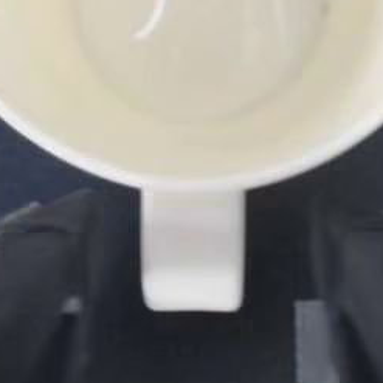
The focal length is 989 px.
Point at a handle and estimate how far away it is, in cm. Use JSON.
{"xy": [191, 250], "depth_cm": 15.0}
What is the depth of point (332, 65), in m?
0.197
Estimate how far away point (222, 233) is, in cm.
15.0
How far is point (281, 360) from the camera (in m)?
0.223
